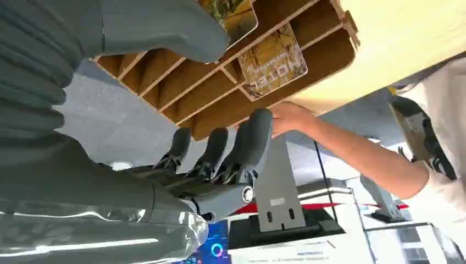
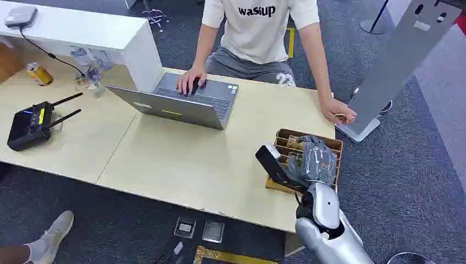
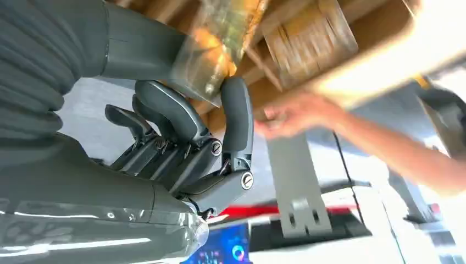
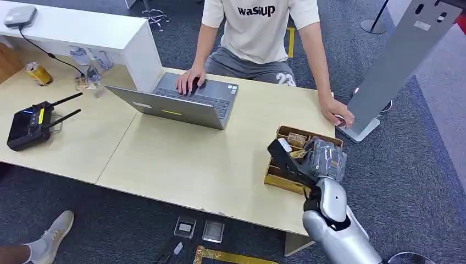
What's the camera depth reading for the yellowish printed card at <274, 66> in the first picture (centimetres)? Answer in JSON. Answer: {"result_cm": 17.8}
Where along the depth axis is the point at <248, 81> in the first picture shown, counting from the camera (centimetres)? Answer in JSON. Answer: {"result_cm": 19.6}
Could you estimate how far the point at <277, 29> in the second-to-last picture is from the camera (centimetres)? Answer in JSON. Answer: {"result_cm": 17.6}
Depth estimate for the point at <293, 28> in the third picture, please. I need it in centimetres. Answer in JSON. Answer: {"result_cm": 17.3}
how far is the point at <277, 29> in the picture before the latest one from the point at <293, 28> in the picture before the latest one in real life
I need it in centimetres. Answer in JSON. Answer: {"result_cm": 1.2}
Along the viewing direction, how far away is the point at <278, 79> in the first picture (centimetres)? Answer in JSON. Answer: {"result_cm": 17.6}
